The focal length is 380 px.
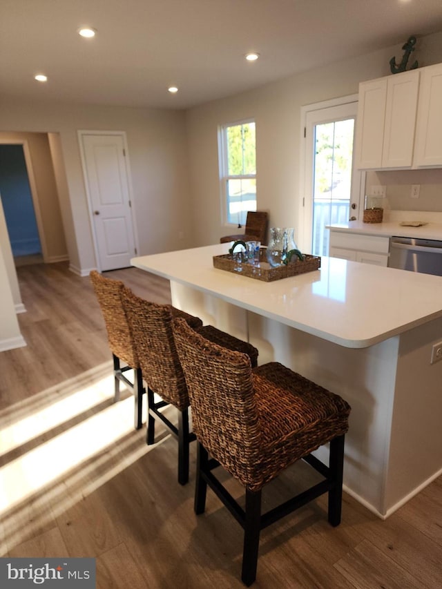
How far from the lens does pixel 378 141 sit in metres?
3.49

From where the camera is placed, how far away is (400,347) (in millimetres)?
1404

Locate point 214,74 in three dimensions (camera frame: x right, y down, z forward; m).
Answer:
(-0.08, -2.52, 4.39)

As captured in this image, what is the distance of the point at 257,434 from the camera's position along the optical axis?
4.02 ft

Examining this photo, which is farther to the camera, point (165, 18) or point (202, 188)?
point (202, 188)

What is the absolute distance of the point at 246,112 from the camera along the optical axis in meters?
5.40

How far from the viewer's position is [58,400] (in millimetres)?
2633

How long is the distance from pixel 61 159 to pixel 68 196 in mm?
568

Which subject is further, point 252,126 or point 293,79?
point 252,126

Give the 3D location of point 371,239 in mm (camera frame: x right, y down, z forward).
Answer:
(1323, -487, 3381)

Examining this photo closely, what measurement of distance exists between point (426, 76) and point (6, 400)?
4.01 meters

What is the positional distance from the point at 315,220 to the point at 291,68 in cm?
172

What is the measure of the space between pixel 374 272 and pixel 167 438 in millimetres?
1460

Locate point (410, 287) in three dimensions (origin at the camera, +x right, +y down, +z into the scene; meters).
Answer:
(0.82, -0.03, 1.66)

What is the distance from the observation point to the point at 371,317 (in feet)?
4.35

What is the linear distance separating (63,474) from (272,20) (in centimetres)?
337

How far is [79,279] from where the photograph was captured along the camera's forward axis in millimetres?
6008

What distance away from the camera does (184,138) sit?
6855 millimetres

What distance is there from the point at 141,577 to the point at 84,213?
5570 mm

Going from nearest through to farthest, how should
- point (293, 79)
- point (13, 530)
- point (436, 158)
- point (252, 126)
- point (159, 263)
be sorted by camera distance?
point (13, 530) → point (159, 263) → point (436, 158) → point (293, 79) → point (252, 126)

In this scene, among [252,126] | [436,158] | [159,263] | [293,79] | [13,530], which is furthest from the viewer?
[252,126]

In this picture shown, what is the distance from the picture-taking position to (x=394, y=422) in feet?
4.94
